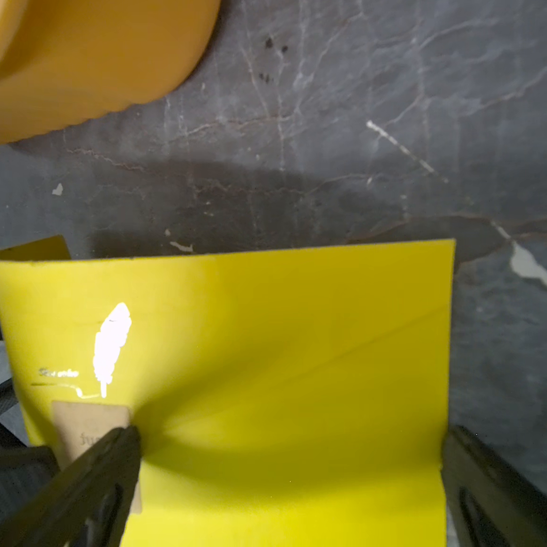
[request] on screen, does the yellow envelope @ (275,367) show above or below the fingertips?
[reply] above
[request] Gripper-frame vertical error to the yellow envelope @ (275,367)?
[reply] up by 2.1 cm
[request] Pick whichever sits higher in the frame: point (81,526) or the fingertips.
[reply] the fingertips
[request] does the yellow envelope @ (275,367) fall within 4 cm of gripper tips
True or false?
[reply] true
